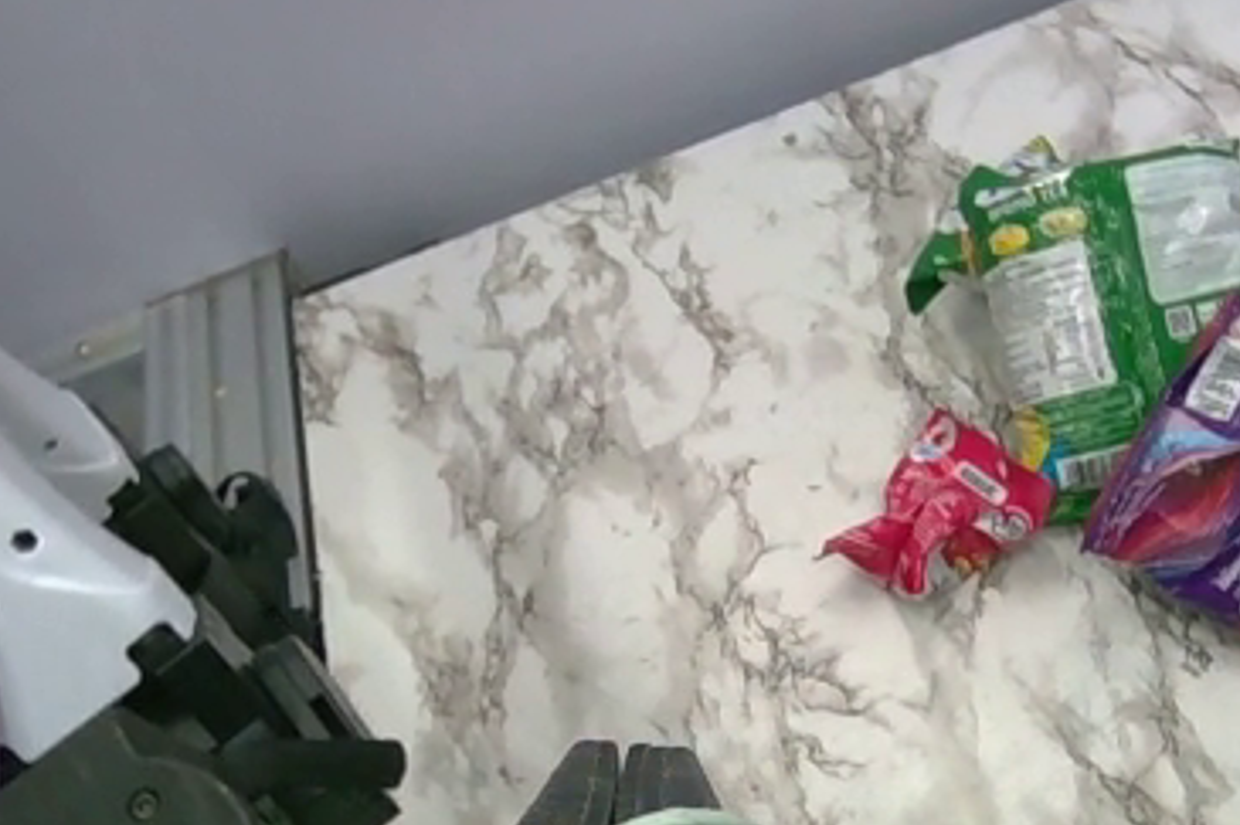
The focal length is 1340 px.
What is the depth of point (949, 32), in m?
0.791
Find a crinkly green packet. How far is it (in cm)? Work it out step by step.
Position in the image: (1109, 256)
Edges: (994, 167), (1192, 348)
Span in the image = sqrt((1192 - 994)^2 + (348 - 167)^2) = 268 px
Physical span: about 11.5 cm
Distance = focal length * physical span / span in the image = 1340 * 11.5 / 268 = 57.5 cm
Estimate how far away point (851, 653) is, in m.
0.555
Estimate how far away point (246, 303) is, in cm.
80.0
